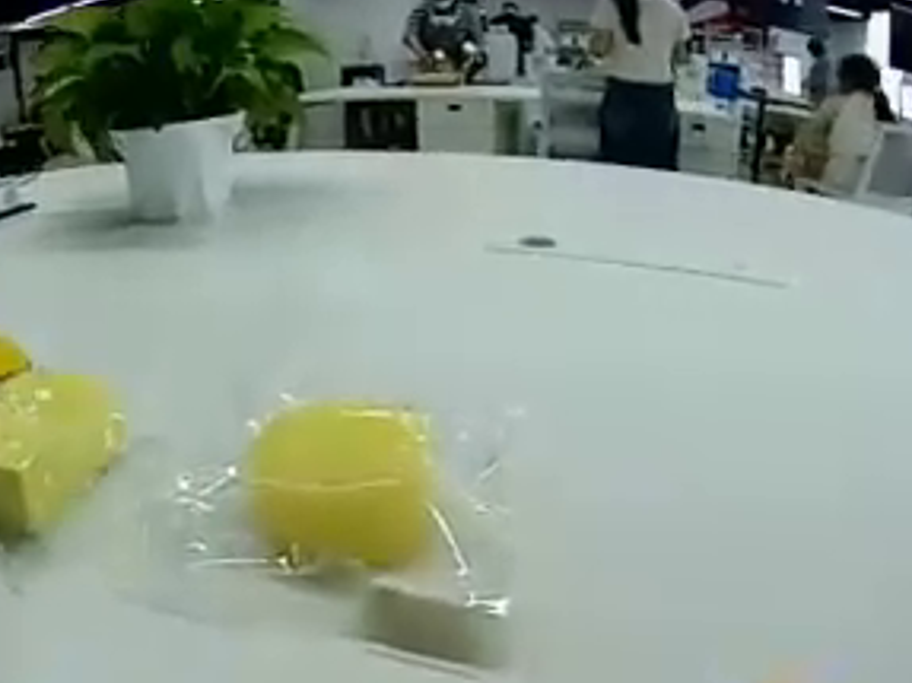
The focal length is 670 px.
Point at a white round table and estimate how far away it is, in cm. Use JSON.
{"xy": [872, 519], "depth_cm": 25.9}
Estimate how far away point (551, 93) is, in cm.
291.0
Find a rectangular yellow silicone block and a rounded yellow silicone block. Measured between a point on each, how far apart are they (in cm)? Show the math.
Rectangular yellow silicone block: pixel (17, 452), depth: about 27.3 cm
Rounded yellow silicone block: pixel (338, 481), depth: about 25.2 cm
Offset across the image: about 14.8 cm
Depth offset = 27.3 - 25.2 = 2.1 cm
Straight-line distance = sqrt(offset across the image^2 + depth offset^2) = sqrt(14.8^2 + 2.1^2) = 14.9 cm
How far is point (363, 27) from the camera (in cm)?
503.0
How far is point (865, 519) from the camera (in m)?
0.259
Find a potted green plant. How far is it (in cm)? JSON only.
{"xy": [170, 77], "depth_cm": 68.9}
